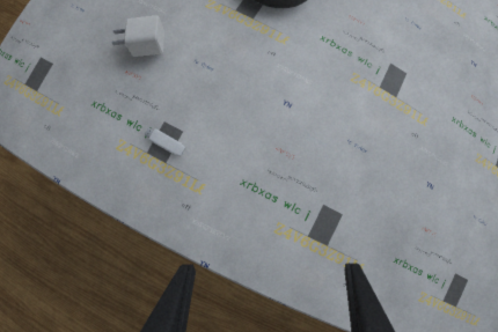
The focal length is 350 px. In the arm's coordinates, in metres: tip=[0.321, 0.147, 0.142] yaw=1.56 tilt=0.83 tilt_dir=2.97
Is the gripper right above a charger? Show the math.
Charger: pixel (143, 36)
Where the gripper would land if it went straight down: (248, 232)
Offset right in the picture ≈ -0.101 m
Offset up in the picture ≈ 0.180 m
Picture right, in the arm's axes = (cos(yaw), sin(yaw)) = (cos(1.56), sin(1.56)) = (0.011, 1.000)
Picture up, in the arm's axes = (-sin(yaw), cos(yaw)) = (-1.000, 0.011)
Move = offset right × picture right + offset up × picture up = -0.101 × (0.011, 1.000) + 0.180 × (-1.000, 0.011) = (-0.181, -0.099) m
Target = tip + move = (0.321, 0.147) + (-0.181, -0.099) = (0.140, 0.048) m
Distance to move = √((-0.181)² + (-0.099)²) = 0.206 m
Lined up (within 0.02 m)? 0.206 ≥ 0.02, so no
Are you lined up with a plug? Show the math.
Plug: pixel (165, 141)
Where the gripper would land if it went straight down: (248, 232)
Offset right in the picture ≈ -0.078 m
Offset up in the picture ≈ 0.085 m
Picture right, in the arm's axes = (cos(yaw), sin(yaw)) = (cos(1.56), sin(1.56)) = (0.011, 1.000)
Picture up, in the arm's axes = (-sin(yaw), cos(yaw)) = (-1.000, 0.011)
Move = offset right × picture right + offset up × picture up = -0.078 × (0.011, 1.000) + 0.085 × (-1.000, 0.011) = (-0.086, -0.077) m
Target = tip + move = (0.321, 0.147) + (-0.086, -0.077) = (0.235, 0.070) m
Distance to move = √((-0.086)² + (-0.077)²) = 0.115 m
Lined up (within 0.02 m)? 0.115 ≥ 0.02, so no
